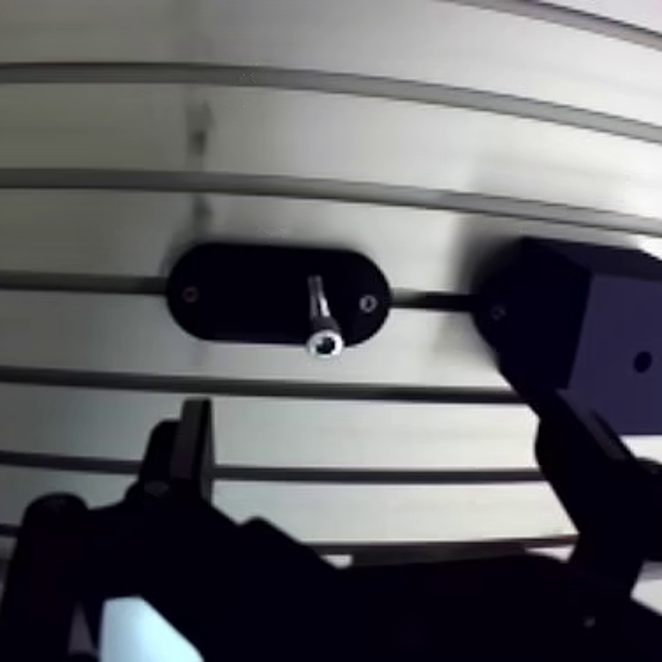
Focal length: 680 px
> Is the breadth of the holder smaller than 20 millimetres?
No
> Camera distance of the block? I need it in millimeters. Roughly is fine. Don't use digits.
Two hundred fifty-eight millimetres
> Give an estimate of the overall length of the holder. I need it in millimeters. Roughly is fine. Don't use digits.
One hundred seven millimetres
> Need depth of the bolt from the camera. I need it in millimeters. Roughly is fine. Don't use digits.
Two hundred seventy-five millimetres
